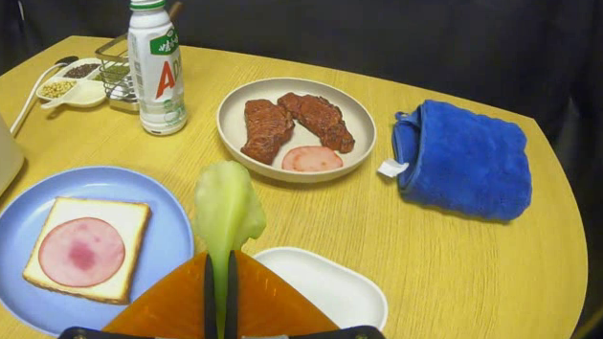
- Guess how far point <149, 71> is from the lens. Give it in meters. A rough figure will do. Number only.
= 0.30
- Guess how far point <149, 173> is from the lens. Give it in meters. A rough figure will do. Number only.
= 0.33
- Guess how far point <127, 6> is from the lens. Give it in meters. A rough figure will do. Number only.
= 0.57
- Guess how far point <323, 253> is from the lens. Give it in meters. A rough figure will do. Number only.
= 0.29
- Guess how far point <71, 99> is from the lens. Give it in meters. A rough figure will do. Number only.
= 0.38
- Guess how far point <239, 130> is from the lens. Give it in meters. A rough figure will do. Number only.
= 0.40
